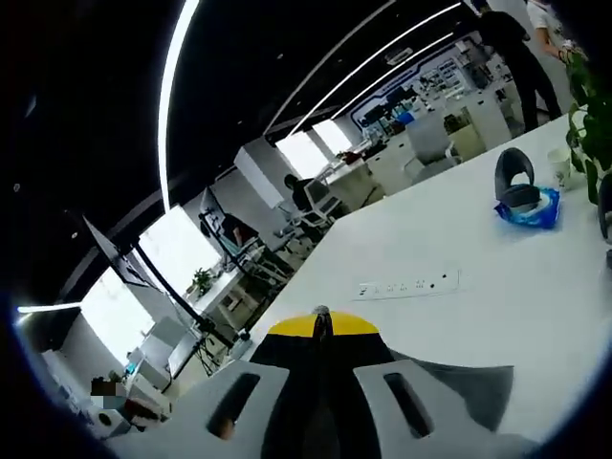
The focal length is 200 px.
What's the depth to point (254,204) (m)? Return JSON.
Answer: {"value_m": 4.81}
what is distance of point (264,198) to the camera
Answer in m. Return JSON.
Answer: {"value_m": 4.85}
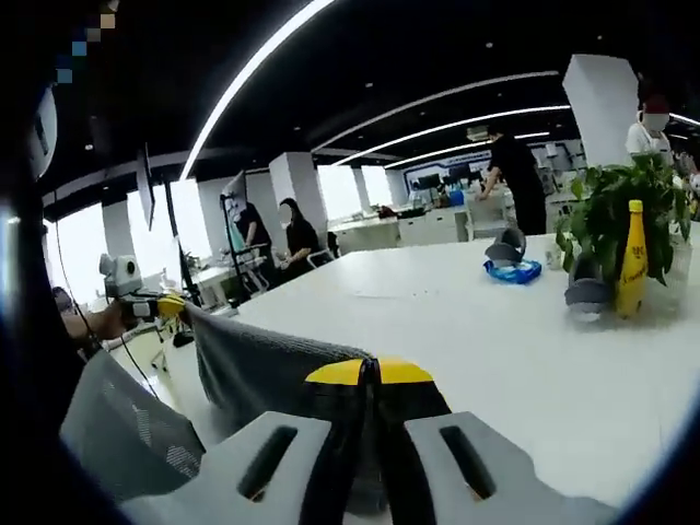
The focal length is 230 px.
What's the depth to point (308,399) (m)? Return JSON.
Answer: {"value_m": 0.07}
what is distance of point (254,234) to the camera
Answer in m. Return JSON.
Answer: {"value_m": 2.03}
